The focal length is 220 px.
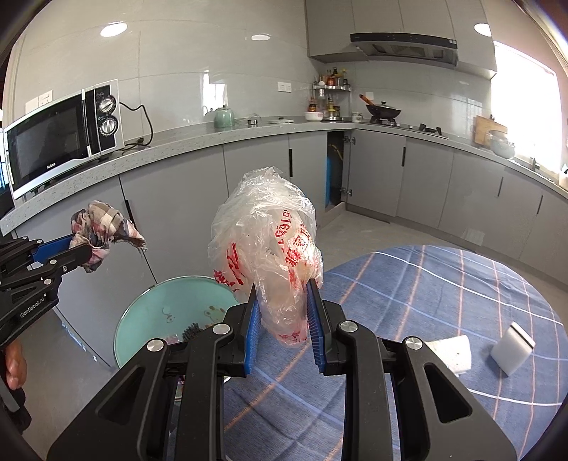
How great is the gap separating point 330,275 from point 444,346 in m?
0.201

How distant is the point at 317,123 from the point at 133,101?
105.7 cm

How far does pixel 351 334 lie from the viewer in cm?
7.2

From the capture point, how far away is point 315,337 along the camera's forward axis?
0.265ft

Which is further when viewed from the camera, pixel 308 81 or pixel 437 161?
pixel 308 81

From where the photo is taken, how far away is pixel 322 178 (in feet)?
4.550

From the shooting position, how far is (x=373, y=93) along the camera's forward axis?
1.697 m

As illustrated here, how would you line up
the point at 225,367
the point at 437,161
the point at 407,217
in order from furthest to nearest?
the point at 407,217 > the point at 437,161 > the point at 225,367

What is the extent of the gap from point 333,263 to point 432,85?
1.871 meters

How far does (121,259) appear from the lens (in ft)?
1.855

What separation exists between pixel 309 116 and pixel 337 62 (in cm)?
97.9

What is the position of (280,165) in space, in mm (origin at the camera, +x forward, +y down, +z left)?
(1026, -324, 2)

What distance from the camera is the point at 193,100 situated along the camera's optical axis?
1087 mm

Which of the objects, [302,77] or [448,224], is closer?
[448,224]

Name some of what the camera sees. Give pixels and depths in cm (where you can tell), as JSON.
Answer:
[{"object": "microwave", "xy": [64, 135]}, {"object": "white sponge", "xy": [513, 342]}, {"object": "bin", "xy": [153, 312], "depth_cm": 32.4}, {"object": "white tissue", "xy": [453, 351]}, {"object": "cloth", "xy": [103, 227], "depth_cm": 15.1}, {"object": "blue plaid cover", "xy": [444, 305], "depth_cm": 24.6}]

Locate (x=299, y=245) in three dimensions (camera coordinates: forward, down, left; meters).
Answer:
(0.116, 0.007, -0.010)

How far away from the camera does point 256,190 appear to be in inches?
5.48

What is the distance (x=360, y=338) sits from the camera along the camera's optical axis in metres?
0.069
